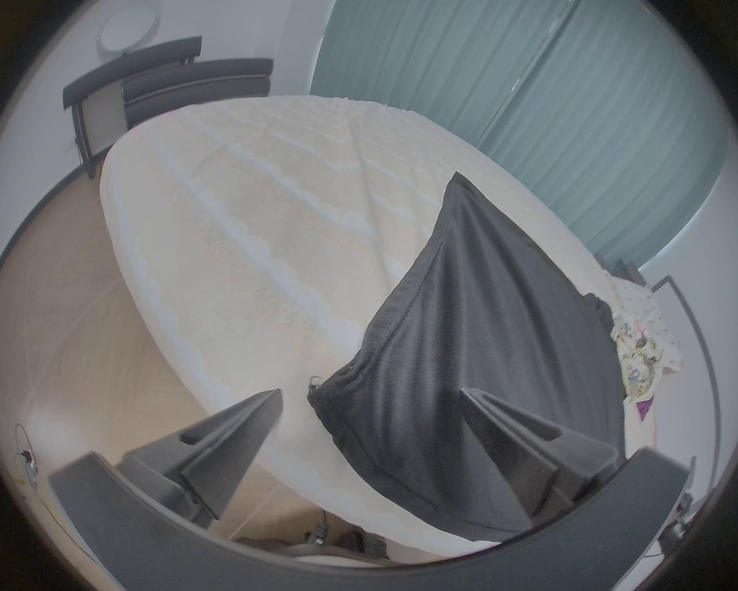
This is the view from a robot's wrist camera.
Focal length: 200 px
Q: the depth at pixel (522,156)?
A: 0.975 metres
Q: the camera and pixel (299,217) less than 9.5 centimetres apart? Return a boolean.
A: false
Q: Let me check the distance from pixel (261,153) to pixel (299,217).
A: 0.134 metres
